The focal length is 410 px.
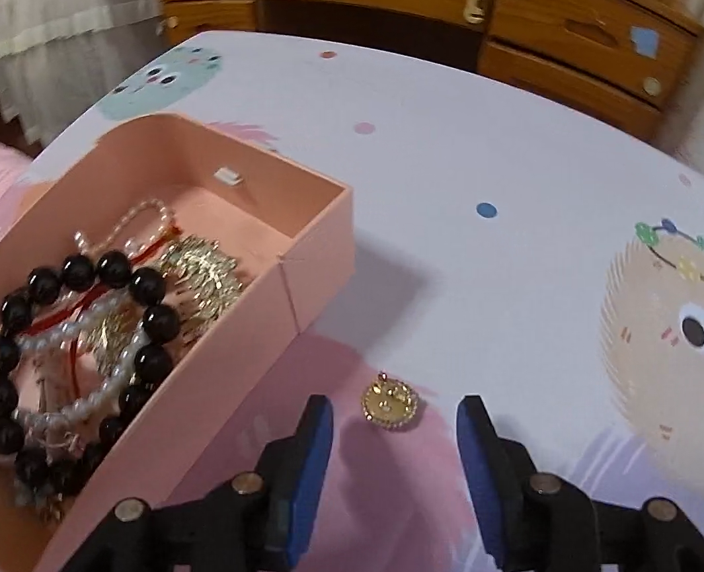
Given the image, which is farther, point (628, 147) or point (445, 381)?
point (628, 147)

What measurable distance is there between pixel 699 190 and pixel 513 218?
0.18m

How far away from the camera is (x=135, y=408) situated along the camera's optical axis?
0.12m

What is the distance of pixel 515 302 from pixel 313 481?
4.54 inches

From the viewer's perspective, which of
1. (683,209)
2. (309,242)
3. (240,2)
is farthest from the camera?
(240,2)

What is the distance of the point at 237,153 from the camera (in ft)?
0.51

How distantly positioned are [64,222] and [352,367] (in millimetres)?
153

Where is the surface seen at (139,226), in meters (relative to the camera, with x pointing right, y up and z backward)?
(-0.110, 0.031, -0.187)

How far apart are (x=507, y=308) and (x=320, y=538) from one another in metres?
0.12

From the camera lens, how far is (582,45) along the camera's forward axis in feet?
1.61

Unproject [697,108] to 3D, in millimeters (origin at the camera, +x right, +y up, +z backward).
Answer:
(497, 273, -388)

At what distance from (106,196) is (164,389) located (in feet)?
0.43

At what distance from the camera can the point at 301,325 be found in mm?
152

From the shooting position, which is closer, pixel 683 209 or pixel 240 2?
pixel 683 209

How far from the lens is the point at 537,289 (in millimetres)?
166

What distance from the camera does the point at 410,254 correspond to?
0.582 feet

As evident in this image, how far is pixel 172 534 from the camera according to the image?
67mm

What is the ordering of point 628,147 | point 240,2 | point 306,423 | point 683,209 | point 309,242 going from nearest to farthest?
1. point 306,423
2. point 309,242
3. point 683,209
4. point 628,147
5. point 240,2

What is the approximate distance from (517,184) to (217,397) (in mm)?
180

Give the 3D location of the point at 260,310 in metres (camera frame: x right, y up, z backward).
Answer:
(-0.028, -0.007, -0.122)

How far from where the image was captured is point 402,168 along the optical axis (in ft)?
0.68

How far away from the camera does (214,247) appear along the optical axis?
165 mm

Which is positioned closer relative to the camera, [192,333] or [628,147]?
[192,333]
